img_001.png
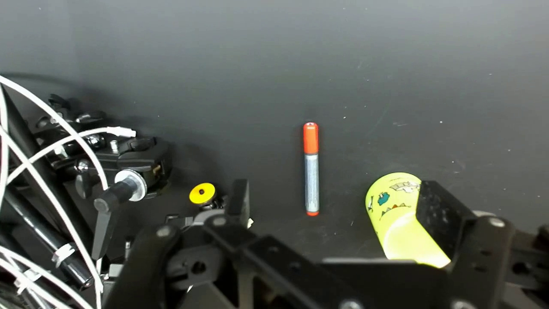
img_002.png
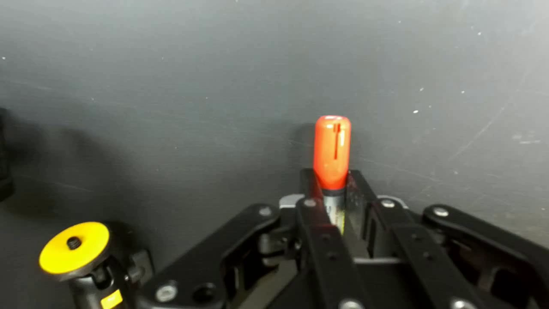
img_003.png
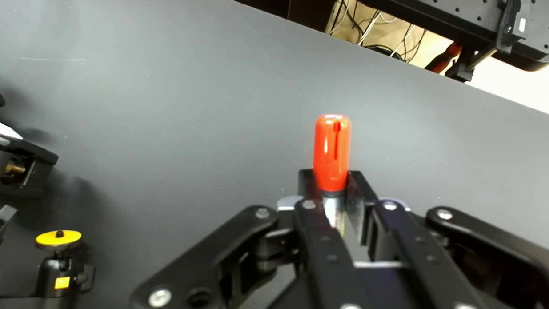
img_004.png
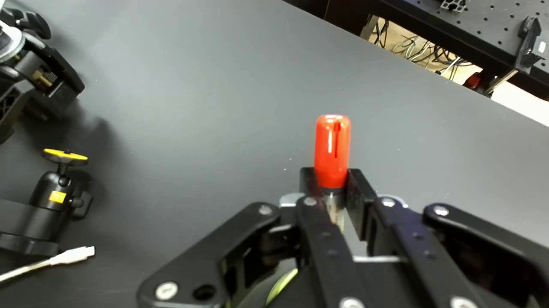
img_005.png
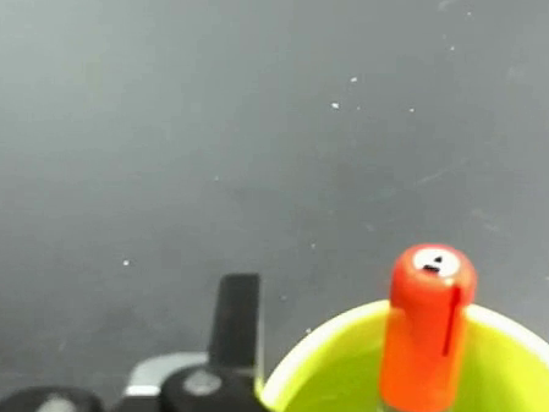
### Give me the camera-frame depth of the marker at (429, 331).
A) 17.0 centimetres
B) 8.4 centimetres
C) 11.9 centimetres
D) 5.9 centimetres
A

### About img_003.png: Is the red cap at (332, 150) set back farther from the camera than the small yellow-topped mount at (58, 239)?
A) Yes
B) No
B

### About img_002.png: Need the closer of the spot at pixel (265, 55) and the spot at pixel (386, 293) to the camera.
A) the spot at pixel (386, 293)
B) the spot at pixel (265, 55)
A

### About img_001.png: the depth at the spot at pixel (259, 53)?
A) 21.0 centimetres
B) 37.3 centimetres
B

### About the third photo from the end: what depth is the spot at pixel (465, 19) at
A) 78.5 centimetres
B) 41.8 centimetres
B

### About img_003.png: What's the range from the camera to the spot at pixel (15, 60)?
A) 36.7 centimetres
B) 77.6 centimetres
A

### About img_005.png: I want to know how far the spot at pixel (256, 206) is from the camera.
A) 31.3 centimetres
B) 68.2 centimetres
A

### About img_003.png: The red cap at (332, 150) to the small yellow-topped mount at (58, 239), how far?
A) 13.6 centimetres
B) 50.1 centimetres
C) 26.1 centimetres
C

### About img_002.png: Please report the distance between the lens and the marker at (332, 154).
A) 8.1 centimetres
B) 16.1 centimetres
B

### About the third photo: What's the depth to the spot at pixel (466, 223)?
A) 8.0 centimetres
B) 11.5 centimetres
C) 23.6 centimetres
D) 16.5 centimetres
B

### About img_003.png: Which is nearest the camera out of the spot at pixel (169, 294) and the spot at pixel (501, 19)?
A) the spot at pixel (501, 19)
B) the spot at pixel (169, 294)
B

